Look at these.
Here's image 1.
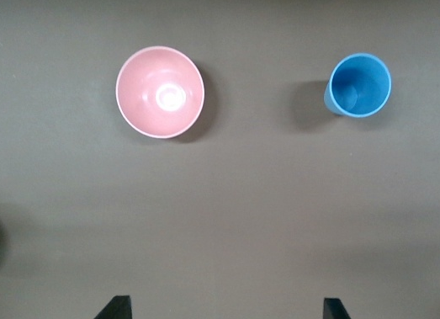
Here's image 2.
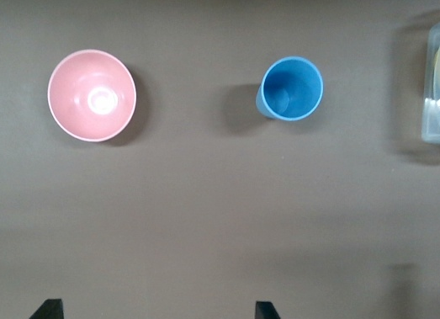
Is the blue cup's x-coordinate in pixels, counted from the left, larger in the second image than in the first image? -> no
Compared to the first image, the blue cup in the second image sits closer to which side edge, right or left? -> left
